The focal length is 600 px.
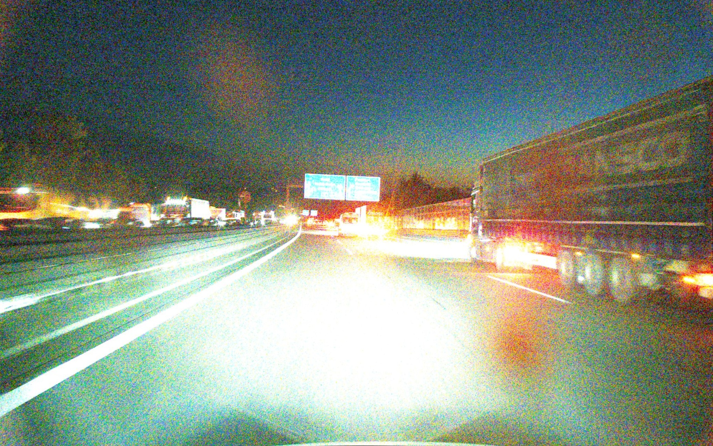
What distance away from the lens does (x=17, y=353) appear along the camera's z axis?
22.1 ft

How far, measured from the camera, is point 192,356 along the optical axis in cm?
687

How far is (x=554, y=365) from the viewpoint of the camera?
258 inches

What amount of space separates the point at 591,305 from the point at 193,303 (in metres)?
7.69

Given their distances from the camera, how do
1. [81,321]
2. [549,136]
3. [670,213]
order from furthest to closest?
[549,136]
[670,213]
[81,321]

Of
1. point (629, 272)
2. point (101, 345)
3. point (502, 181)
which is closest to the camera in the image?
point (101, 345)

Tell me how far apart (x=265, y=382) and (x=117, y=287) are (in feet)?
24.1

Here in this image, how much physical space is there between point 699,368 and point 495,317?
373cm

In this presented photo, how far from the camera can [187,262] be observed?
1792 centimetres

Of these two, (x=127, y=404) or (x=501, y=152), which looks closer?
(x=127, y=404)

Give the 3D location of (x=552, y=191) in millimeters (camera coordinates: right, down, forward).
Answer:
(5087, -708, 16089)

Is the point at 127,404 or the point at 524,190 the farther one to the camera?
the point at 524,190

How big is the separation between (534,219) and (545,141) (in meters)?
2.21

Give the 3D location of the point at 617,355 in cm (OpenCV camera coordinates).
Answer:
(304, 154, 716)

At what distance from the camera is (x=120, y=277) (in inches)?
536

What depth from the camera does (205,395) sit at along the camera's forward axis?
541 cm

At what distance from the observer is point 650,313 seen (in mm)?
10638

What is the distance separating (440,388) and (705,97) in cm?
713

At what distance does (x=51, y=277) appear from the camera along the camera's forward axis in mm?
8862

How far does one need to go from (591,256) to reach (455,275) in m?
5.22

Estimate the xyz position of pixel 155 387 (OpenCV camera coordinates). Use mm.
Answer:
(-1939, 1498, 5628)

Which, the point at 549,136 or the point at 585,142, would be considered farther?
the point at 549,136

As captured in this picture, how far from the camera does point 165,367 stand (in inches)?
253
